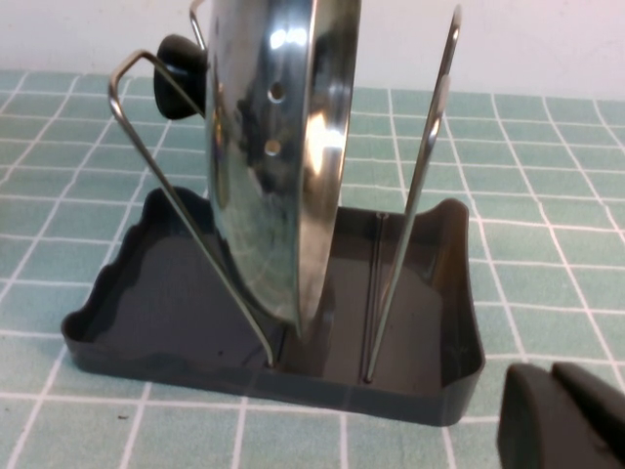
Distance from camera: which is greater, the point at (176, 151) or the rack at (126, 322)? the point at (176, 151)
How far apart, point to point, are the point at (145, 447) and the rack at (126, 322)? 0.083 m
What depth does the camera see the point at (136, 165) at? 0.481 m
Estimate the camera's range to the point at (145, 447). 0.291 m
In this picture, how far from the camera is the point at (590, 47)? 0.616 m
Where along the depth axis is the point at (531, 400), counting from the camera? 0.100 m
